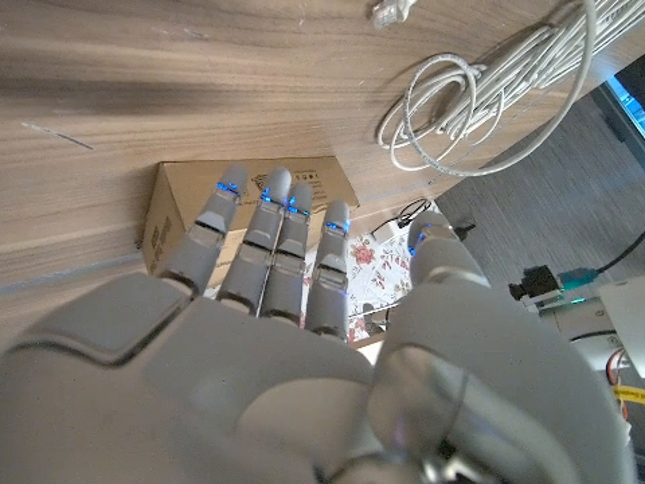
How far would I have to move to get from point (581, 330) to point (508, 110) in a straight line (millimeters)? About 356 millimetres, straight-line.
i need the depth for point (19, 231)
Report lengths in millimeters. The camera is 213 millimetres from point (19, 231).
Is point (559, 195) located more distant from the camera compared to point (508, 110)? yes
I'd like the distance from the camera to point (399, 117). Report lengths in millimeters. Around 358 millimetres.
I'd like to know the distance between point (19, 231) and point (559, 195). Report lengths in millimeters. About 2121 millimetres, straight-line.
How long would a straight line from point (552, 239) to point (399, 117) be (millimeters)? Looks like 1837 millimetres.
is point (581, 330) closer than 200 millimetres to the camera no
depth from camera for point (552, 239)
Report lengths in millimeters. 1771 millimetres from the camera.
